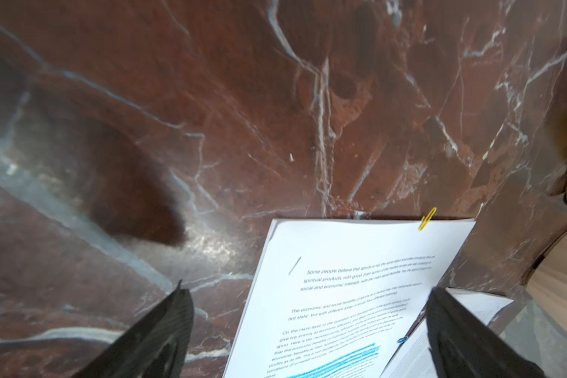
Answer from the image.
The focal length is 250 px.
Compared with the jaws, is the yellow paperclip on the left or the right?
right
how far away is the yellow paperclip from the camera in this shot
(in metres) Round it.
0.19
